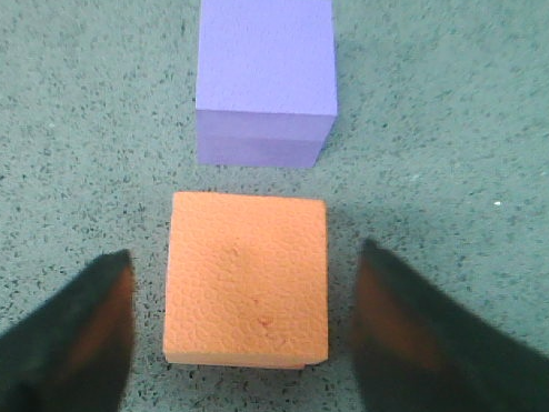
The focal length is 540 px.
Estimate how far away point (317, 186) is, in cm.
28.4
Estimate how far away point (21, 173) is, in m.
0.277
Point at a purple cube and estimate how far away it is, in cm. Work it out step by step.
Location: (267, 96)
Opposite edges: (198, 77), (334, 83)
Size in the image = sqrt((334 - 198)**2 + (83 - 77)**2) = 136 px
Physical size ~ 5.9 cm
Distance from the camera = focal length * physical size / size in the image = 540 * 5.9 / 136 = 23.4 cm
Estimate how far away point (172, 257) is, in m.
0.203
